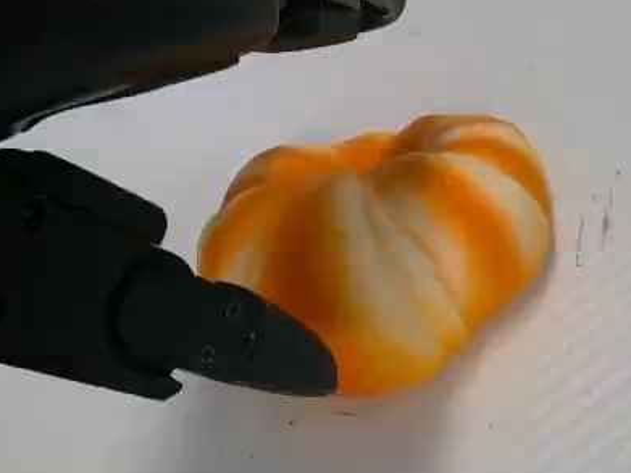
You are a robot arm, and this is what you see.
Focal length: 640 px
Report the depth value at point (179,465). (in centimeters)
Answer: 20.2 cm from the camera.
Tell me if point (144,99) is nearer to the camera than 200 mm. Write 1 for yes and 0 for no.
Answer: 0
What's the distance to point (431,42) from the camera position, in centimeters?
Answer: Around 30.1 cm.
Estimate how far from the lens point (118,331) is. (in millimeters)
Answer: About 98 mm from the camera.
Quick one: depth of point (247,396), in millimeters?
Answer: Estimated at 209 mm.
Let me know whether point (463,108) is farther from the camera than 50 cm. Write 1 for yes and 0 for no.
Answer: 0
